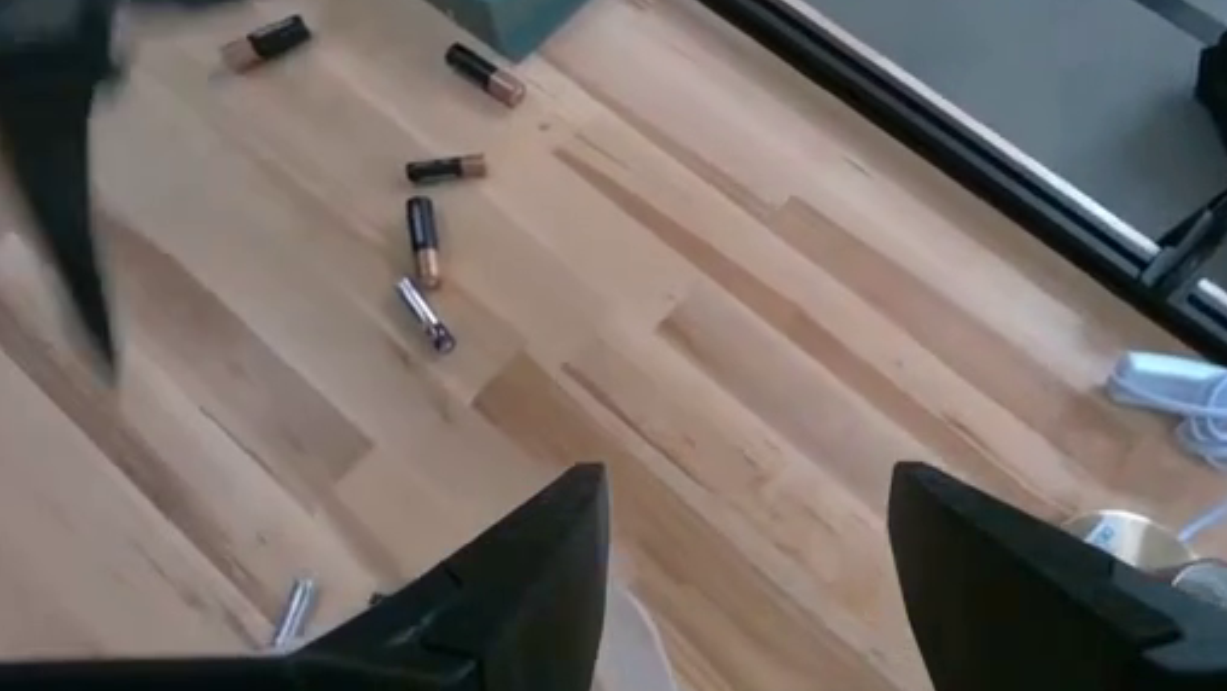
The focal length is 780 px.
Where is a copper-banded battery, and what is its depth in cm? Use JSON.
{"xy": [508, 90], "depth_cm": 44.6}
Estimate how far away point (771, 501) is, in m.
0.39
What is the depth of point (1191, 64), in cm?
163.8
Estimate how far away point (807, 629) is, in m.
0.37
